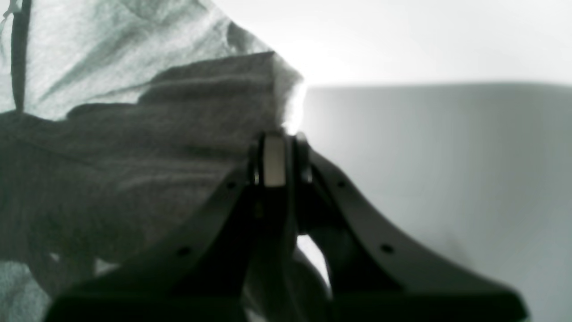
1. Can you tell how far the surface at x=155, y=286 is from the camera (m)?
Approximately 0.048 meters.
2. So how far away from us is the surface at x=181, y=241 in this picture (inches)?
Depth: 2.4 inches.
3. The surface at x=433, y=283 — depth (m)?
Looks like 0.049 meters.
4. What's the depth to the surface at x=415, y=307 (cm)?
Roughly 4.0 centimeters.
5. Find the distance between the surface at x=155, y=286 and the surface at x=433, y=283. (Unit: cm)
It comes to 5.5 centimeters.
